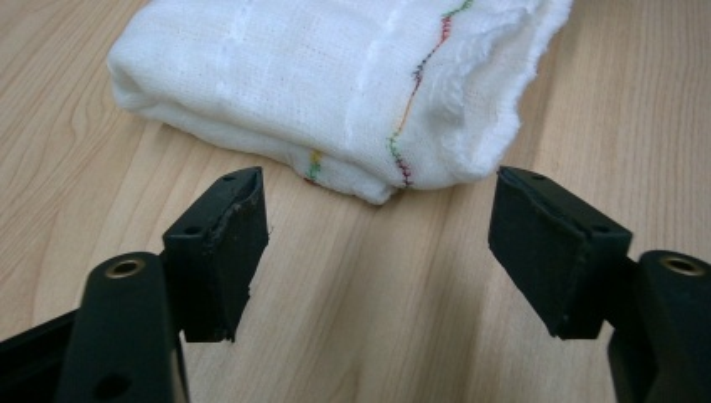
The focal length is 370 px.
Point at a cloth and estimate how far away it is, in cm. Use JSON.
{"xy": [364, 89], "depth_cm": 12.8}
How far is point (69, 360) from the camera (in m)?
0.050
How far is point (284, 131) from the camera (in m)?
0.129
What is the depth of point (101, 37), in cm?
18.9
